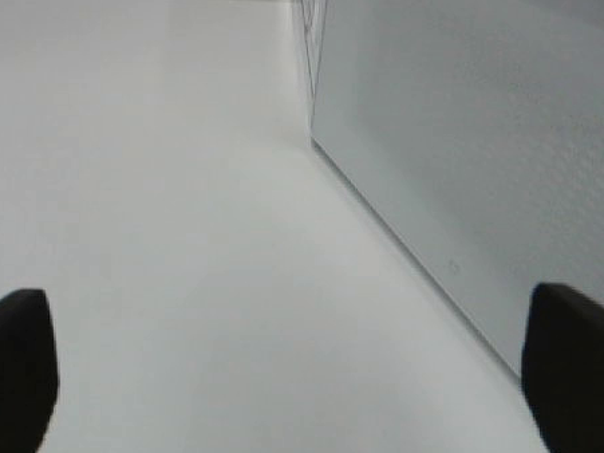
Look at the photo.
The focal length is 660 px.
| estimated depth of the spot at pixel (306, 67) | 62.3 centimeters |
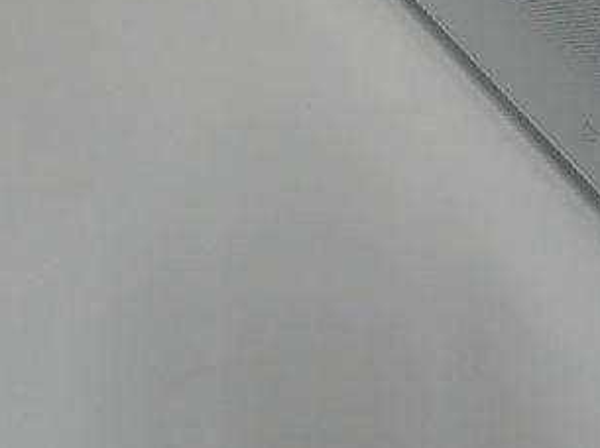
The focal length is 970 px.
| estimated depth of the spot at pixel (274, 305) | 36.5 centimeters |
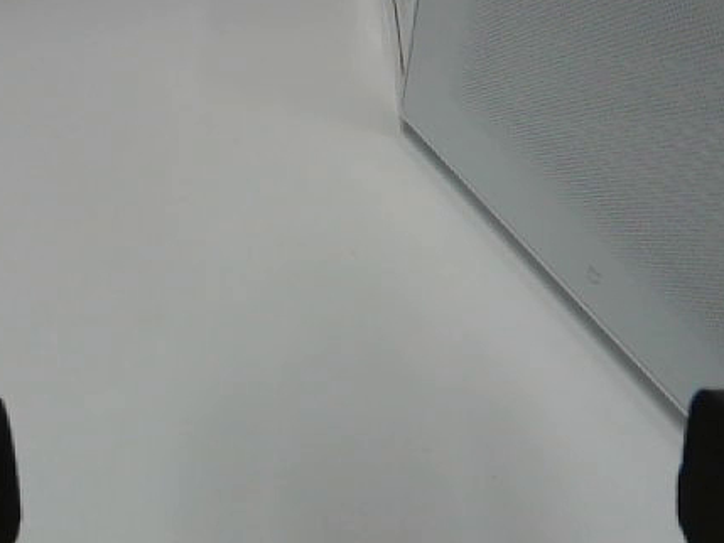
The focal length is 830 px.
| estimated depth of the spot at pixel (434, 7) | 43.3 centimeters |
